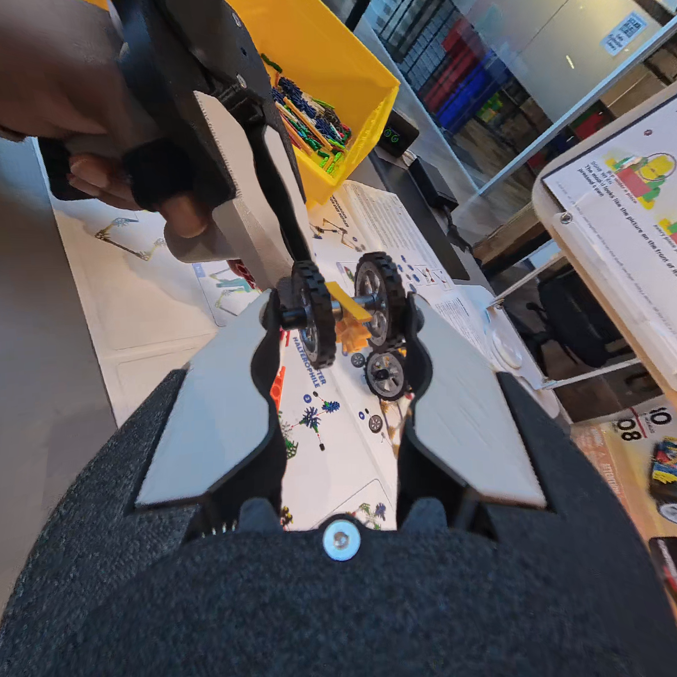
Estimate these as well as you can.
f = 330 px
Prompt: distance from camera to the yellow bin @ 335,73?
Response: 0.477 metres from the camera.

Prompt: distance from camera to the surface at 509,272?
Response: 3.034 metres from the camera.

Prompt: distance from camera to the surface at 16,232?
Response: 0.185 metres from the camera.

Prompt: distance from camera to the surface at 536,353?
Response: 1.981 metres from the camera.

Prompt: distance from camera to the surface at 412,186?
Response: 0.597 metres from the camera.

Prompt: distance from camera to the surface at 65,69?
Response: 0.128 metres from the camera.

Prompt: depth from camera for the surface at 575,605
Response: Roughly 0.046 metres from the viewpoint.

